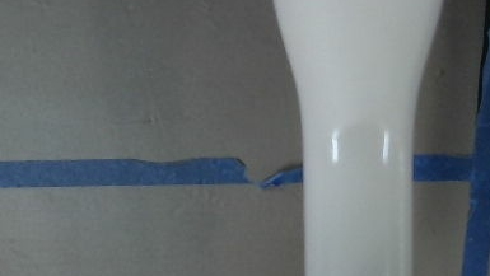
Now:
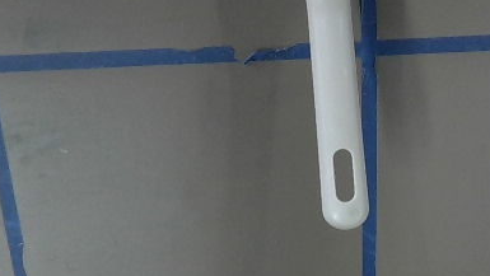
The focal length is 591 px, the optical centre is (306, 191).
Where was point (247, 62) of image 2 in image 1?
[267, 186]
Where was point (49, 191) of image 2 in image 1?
out of view
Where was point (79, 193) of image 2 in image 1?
out of view
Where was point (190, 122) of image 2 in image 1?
[168, 275]
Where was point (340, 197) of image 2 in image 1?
out of view
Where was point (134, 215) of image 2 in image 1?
out of view
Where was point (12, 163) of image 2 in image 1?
out of view
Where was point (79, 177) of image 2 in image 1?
out of view
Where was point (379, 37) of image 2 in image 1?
out of view
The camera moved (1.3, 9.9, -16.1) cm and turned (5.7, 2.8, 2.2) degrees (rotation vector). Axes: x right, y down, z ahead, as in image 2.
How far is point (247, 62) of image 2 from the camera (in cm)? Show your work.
Same point in image 1: (267, 186)
Lens distortion: small
Corrected for the turn = (267, 186) rotated by (-5.7, -2.8, -2.2) degrees = (239, 247)
Parallax in y = 247 − 62 = 185 px
Pixels from centre = 247 − 191 = 56 px
Depth = (focal length × move down − pixels from centre × move ahead) / parallax = (591 × 9.9 − 56 × (-16.1)) / 185 = (5850.9 − (-901.6)) / 185 = 6752.5 / 185 = 36.5 cm
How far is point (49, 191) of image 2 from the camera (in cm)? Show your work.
Same point in image 1: out of view, so can't triangulate
Depth ≈ 38.3 cm
